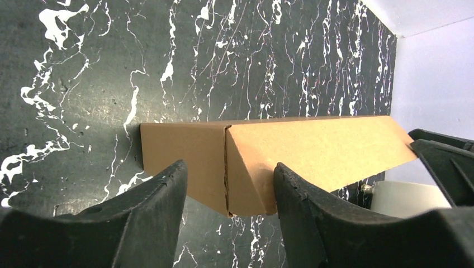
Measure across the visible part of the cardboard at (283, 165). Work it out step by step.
Real size ~ 28.8 cm
Edge pixels: (145, 171), (408, 161)
Apparent size = sqrt((408 - 145)**2 + (171 - 161)**2) = 263 px
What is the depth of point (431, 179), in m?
0.67
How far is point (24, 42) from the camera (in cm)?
23.2
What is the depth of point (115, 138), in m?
0.28
